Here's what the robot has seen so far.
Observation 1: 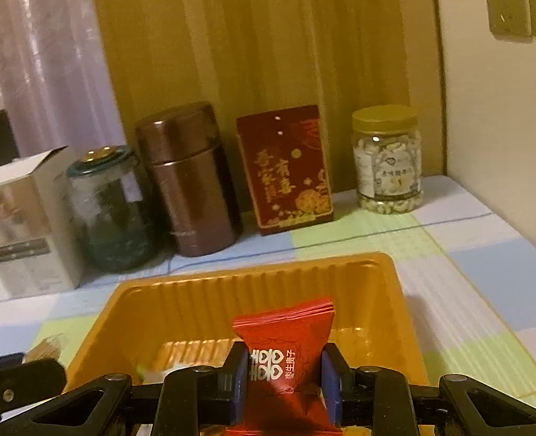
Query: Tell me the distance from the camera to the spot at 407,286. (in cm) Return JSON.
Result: {"result_cm": 38.9}
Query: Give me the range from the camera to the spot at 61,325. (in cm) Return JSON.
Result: {"result_cm": 43.7}
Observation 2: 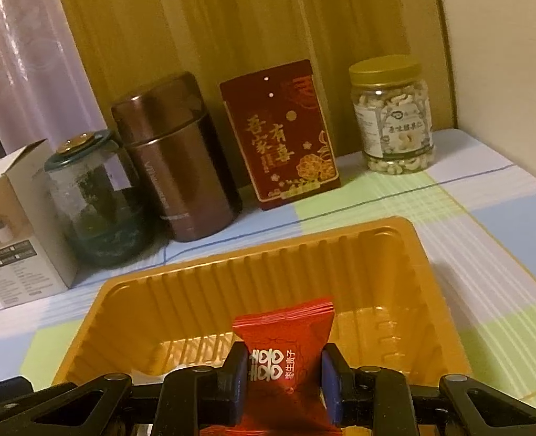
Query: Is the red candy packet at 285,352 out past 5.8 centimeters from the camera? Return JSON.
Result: {"result": true}
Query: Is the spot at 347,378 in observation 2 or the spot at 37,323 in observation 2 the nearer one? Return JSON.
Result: {"result": "spot at 347,378 in observation 2"}
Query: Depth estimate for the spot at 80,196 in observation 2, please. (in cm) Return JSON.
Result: {"result_cm": 43.6}
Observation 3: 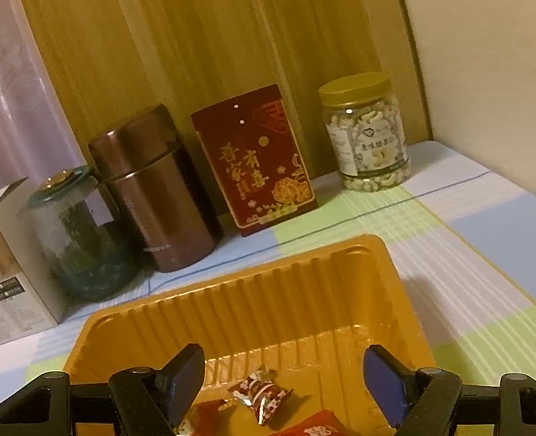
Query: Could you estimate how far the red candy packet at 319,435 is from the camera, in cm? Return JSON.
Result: {"result_cm": 19.5}
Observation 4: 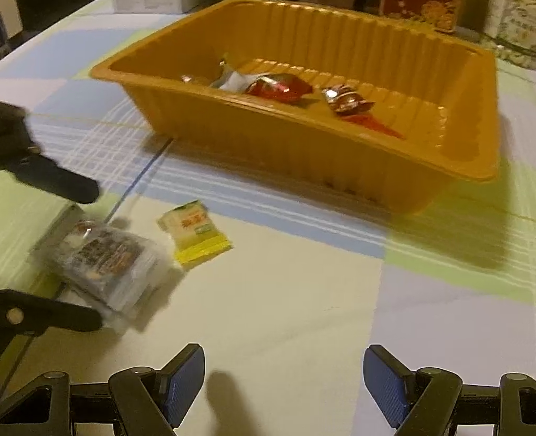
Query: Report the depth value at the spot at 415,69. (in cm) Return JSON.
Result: {"result_cm": 32.4}
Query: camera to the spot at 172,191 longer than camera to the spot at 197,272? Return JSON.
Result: {"result": true}
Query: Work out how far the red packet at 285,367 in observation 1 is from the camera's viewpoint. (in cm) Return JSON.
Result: {"result_cm": 12.3}
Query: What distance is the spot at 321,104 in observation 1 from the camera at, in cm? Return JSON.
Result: {"result_cm": 56.6}
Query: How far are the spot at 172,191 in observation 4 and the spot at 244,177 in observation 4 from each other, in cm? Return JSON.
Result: {"result_cm": 4.8}
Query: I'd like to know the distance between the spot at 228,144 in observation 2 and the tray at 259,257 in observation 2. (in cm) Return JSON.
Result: {"result_cm": 24.9}
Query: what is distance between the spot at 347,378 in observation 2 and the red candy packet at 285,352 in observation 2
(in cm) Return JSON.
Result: {"result_cm": 3.6}
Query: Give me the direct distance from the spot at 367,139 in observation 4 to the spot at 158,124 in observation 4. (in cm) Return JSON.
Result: {"result_cm": 16.7}
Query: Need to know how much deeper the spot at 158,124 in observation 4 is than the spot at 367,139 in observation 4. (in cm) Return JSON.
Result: {"result_cm": 10.0}
